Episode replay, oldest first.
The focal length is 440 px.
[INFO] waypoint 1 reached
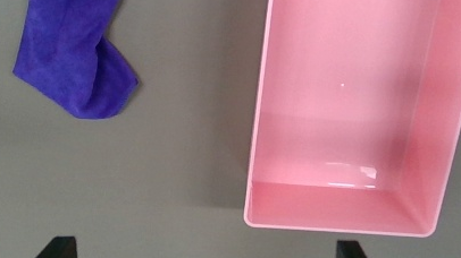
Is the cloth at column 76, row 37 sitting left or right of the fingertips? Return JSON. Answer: {"answer": "left"}
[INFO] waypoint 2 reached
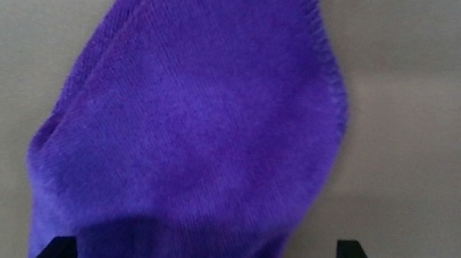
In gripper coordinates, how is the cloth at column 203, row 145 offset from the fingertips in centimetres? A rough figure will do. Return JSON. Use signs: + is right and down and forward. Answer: {"right_cm": 0, "down_cm": -4, "forward_cm": -1}
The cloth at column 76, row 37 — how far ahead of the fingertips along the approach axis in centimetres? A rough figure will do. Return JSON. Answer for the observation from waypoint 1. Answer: {"answer_cm": 39}
